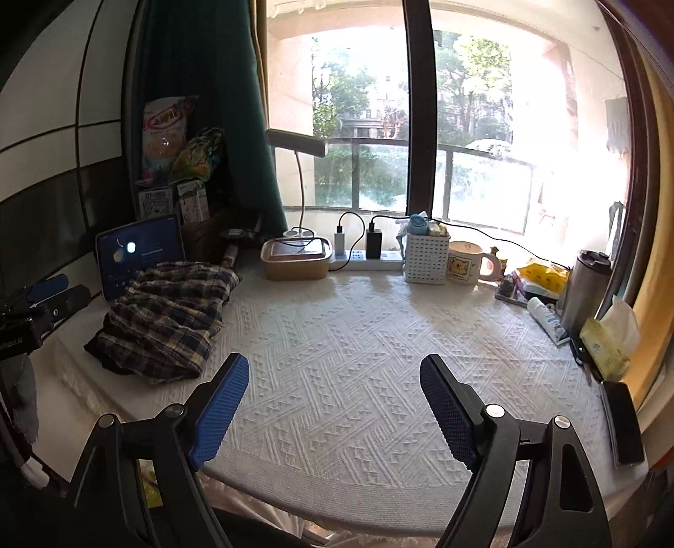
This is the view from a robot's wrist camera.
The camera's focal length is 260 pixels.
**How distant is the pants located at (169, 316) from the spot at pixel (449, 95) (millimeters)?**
885 millimeters

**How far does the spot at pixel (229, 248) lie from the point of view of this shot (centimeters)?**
59.2 centimeters

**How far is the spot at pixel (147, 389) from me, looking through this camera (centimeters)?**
30.2 centimeters

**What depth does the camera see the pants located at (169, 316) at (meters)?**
0.372 meters

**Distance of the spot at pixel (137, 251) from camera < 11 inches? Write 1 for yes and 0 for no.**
0

